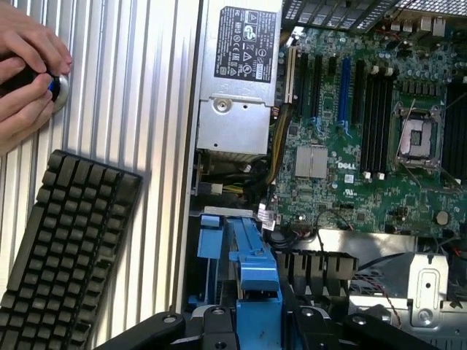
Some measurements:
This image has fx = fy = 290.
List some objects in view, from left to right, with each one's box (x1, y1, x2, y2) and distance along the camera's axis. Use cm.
black keyboard: [0, 151, 142, 350]; 37.1 cm
silver power supply: [197, 0, 282, 162]; 25.1 cm
green motherboard: [272, 29, 467, 237]; 40.5 cm

